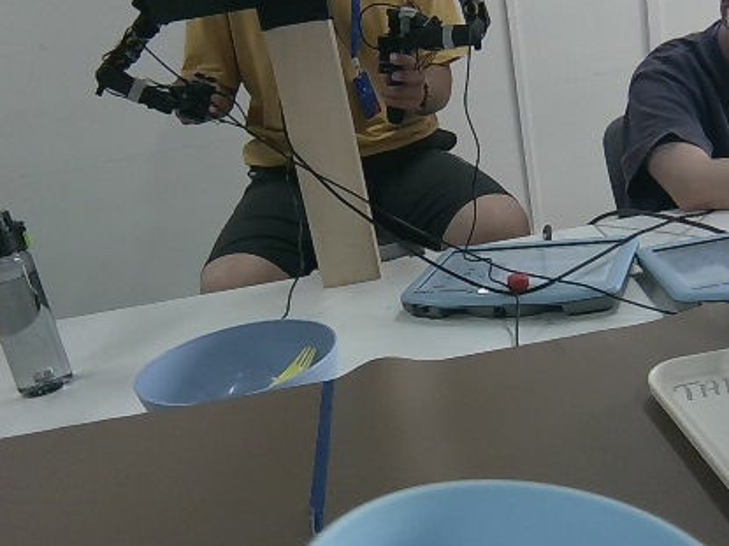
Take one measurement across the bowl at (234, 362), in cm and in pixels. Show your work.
Actual size ≈ 19.7 cm
Edge pixels: (135, 379), (334, 343)
Size in pixels = √((334 − 135)² + (379 − 343)²) = 202 px
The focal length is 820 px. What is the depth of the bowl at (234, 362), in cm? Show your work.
Distance from the camera = focal length × actual size ÷ size in pixels = 820 × 19.7 ÷ 202 = 80.0 cm
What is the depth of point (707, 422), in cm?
53.9
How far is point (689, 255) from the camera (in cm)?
107.5
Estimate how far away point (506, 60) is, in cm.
243.9
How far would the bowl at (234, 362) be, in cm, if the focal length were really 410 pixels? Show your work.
Distance from the camera = focal length × actual size ÷ size in pixels = 410 × 19.7 ÷ 202 = 40.0 cm
